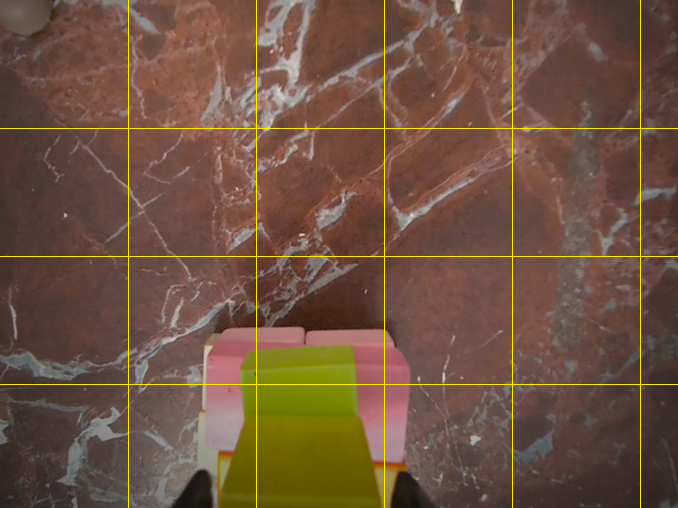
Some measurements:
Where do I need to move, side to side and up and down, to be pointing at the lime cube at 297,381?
right: 0.0 inches / up: 0.7 inches

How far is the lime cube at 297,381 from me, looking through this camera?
4.0 inches

